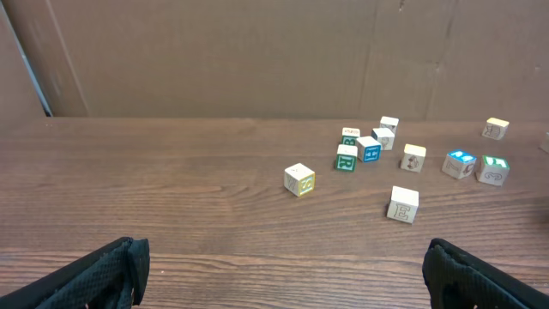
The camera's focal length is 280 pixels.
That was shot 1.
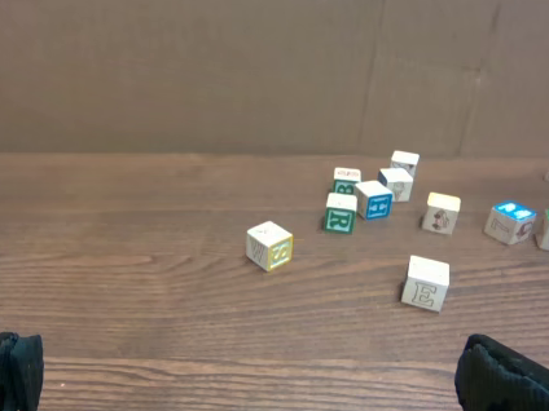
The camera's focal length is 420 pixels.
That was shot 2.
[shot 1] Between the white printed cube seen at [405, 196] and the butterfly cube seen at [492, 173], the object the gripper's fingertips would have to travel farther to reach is the butterfly cube.
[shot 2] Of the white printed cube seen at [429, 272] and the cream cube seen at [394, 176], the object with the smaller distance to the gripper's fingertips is the white printed cube.
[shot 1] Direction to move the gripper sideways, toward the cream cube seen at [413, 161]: right.
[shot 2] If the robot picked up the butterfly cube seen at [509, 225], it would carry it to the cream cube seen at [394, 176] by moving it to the left in the frame.
